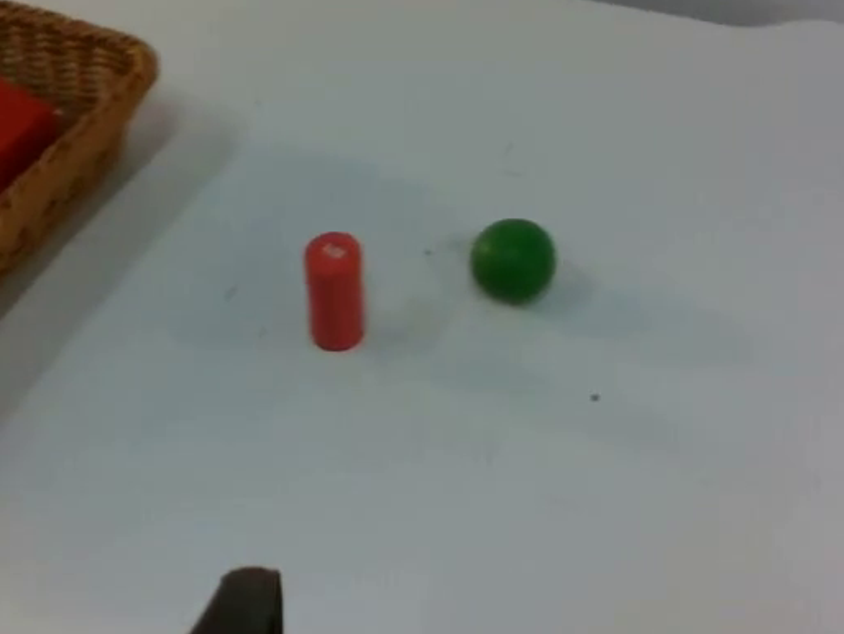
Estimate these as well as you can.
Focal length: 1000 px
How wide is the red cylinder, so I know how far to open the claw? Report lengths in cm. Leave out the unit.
2.6
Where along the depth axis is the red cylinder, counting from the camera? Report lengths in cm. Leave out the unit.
48.3
